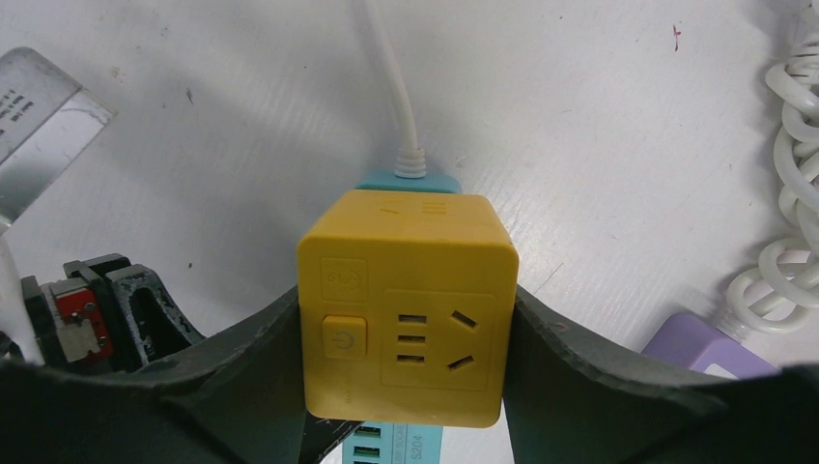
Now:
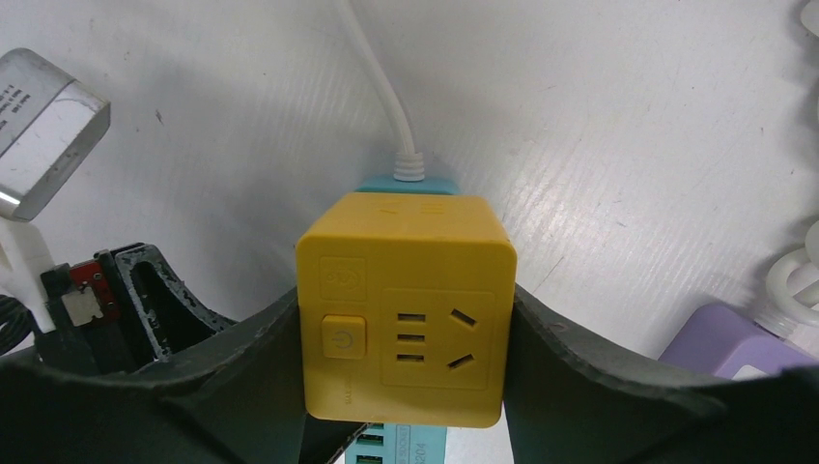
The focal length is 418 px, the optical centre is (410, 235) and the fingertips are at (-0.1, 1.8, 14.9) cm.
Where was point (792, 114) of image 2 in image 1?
[753, 156]
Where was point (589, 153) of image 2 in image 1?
[593, 172]
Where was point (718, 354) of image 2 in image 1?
[689, 355]
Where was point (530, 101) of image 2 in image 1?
[547, 122]
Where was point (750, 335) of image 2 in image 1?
[716, 339]
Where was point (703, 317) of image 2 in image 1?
[675, 324]
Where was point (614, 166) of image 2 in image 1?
[612, 186]
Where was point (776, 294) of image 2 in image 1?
[735, 305]
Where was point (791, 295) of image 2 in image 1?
[747, 306]
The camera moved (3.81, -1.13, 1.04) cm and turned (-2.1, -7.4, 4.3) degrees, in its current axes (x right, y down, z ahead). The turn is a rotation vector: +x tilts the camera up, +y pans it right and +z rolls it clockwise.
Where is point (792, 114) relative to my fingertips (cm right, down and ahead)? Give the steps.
Same point in image 1: (753, 156)
Lens distortion: small
Corrected for the turn = (753, 156) rotated by (2.1, 7.4, -4.3) degrees = (850, 97)
Disparity in x = 850 - 792 = 58 px
Pixels from centre = 850 - 410 = 440 px
Depth = (focal length · move right - pixels from centre · move ahead) / disparity = (418 · 3.81 - 440 · 1.04) / 58 = (1592.58 - 457.6) / 58 = 1134.98 / 58 = 19.6 cm
Right of the camera ≈ 18.1 cm
Down from the camera ≈ -5.7 cm
From the fingertips = (right, down, depth) - fingertips = (18.1, -5.7, 19.6) - (-0.1, 1.8, 14.9) = (18.2, -7.5, 4.7) cm
Between the fingers? no
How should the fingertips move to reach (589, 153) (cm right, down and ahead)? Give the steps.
Same point in image 1: (593, 172)
Lens distortion: small
Corrected for the turn = (593, 172) rotated by (2.1, 7.4, -4.3) degrees = (657, 135)
Disparity in x = 657 - 589 = 68 px
Pixels from centre = 657 - 410 = 247 px
Depth = (focal length · move right - pixels from centre · move ahead) / disparity = (418 · 3.81 - 247 · 1.04) / 68 = (1592.58 - 256.88) / 68 = 1335.7 / 68 = 19.6 cm
Right of the camera = (x - centre x) · depth / focal length = (589 - 410) · 19.6 / 418 = 8.4 cm
Down from the camera = (y - centre y) · depth / focal length = (153 - 235) · 19.6 / 418 = -3.8 cm
From the fingertips = (right, down, depth) - fingertips = (8.4, -3.8, 19.6) - (-0.1, 1.8, 14.9) = (8.5, -5.6, 4.7) cm
Between the fingers? no
